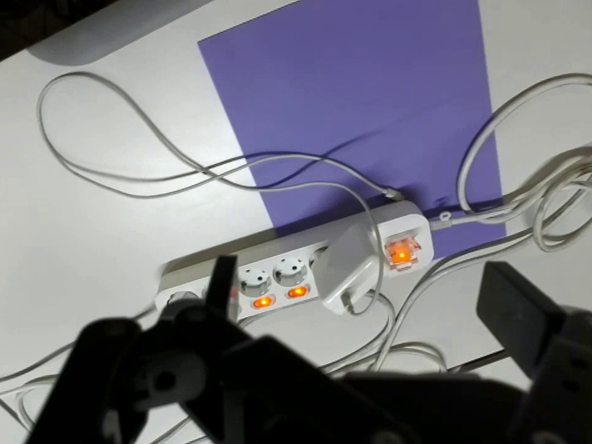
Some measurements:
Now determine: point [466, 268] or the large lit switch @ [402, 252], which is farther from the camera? Point [466, 268].
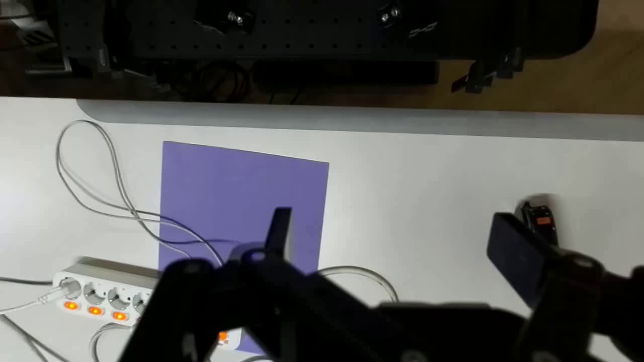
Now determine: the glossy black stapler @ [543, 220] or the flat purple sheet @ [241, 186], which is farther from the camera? The flat purple sheet.
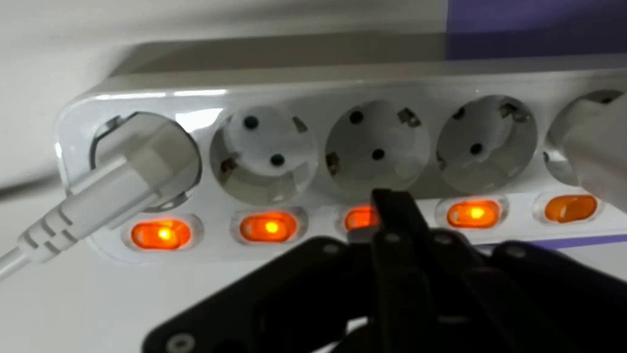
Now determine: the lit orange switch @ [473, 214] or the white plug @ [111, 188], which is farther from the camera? The lit orange switch.
